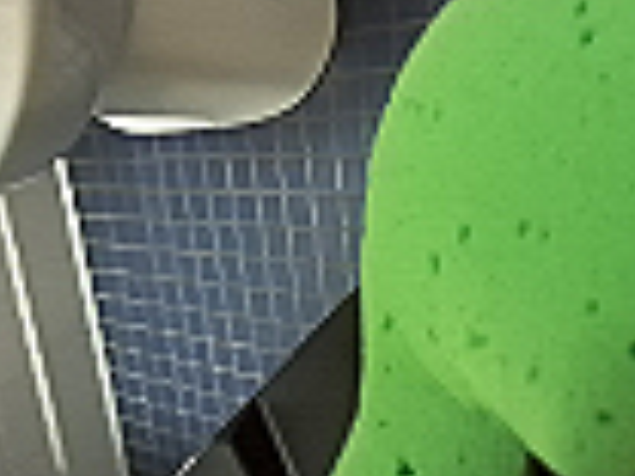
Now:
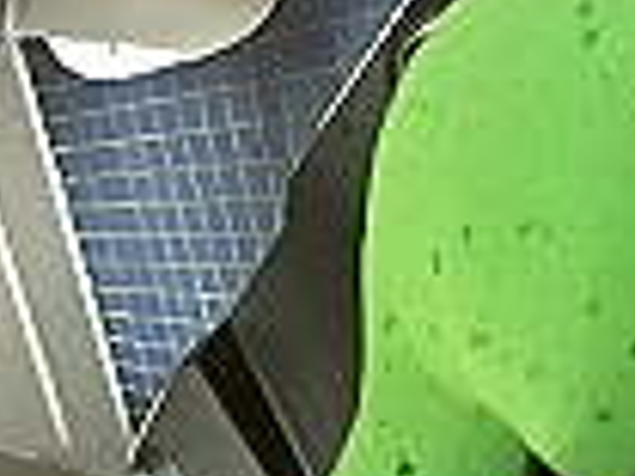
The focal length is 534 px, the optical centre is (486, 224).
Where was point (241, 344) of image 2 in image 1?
[270, 426]
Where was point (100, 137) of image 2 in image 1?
[123, 182]
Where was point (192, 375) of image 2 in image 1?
[224, 454]
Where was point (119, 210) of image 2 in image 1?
[135, 252]
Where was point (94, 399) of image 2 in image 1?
[92, 428]
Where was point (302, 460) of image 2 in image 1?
out of view
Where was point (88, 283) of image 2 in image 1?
[95, 315]
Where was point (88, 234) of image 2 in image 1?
[101, 270]
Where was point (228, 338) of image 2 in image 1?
[258, 419]
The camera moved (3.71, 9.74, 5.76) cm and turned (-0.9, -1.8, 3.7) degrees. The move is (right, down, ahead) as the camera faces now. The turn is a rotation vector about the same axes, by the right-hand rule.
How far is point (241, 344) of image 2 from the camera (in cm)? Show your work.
Same point in image 1: (270, 426)
Lens distortion: small
Without the rotation = (270, 426) rotated by (0.9, 1.8, -3.7) degrees = (303, 427)
Disparity in y = 427 - 344 = 83 px
Pixels from centre = 427 - 224 = 203 px
Depth = (focal length × move down - pixels from centre × move ahead) / disparity = (534 × 9.74 - 203 × 5.76) / 83 = (5201.16 - 1169.28) / 83 = 4031.88 / 83 = 48.6 cm
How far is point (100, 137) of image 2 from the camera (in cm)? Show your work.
Same point in image 1: (123, 182)
Lens distortion: small
Without the rotation = (123, 182) rotated by (0.9, 1.8, -3.7) degrees = (145, 197)
Disparity in y = 197 - 137 = 60 px
Pixels from centre = 197 - 224 = -27 px
Depth = (focal length × move down - pixels from centre × move ahead) / disparity = (534 × 9.74 - (-27) × 5.76) / 60 = (5201.16 - (-155.52)) / 60 = 5356.68 / 60 = 89.3 cm
